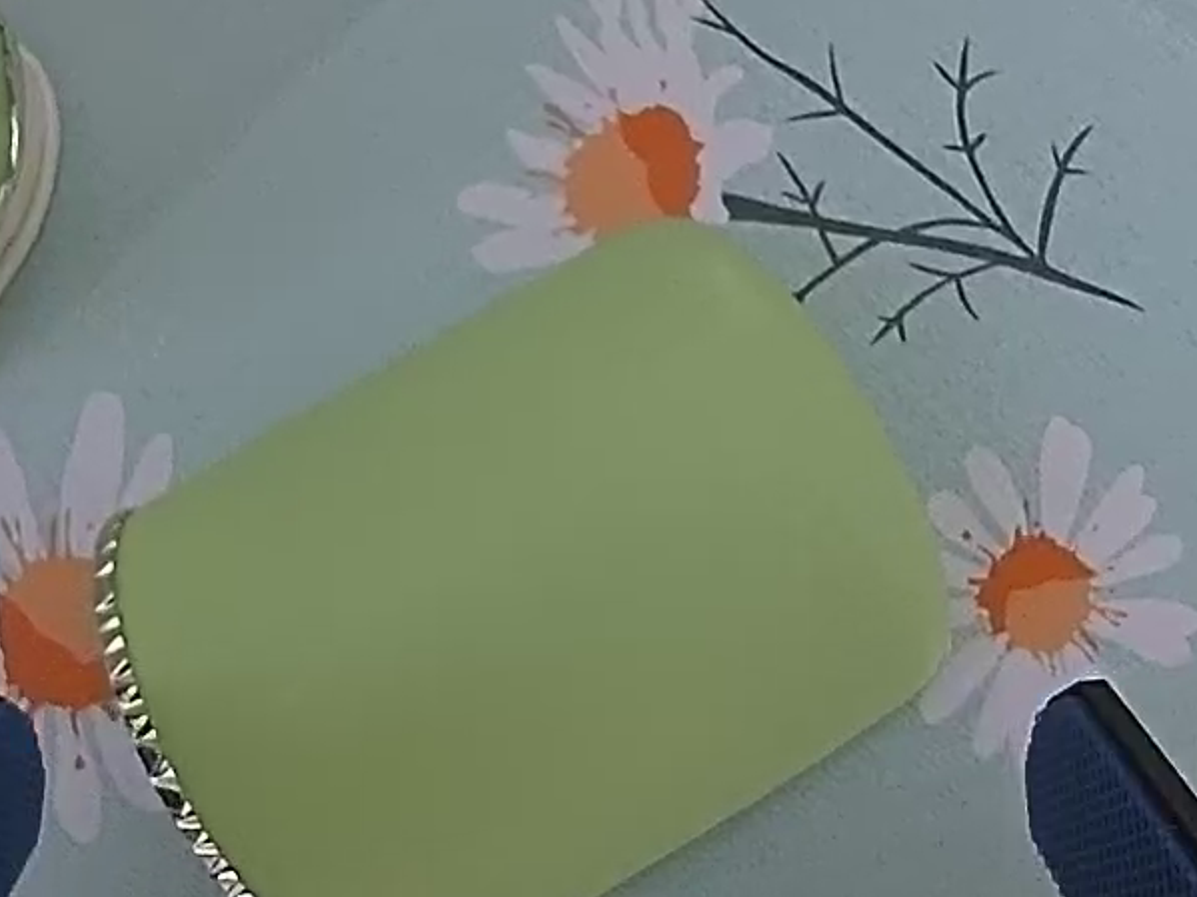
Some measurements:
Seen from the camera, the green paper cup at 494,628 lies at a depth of 12.1 centimetres.
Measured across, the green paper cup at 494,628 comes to 8.3 centimetres.
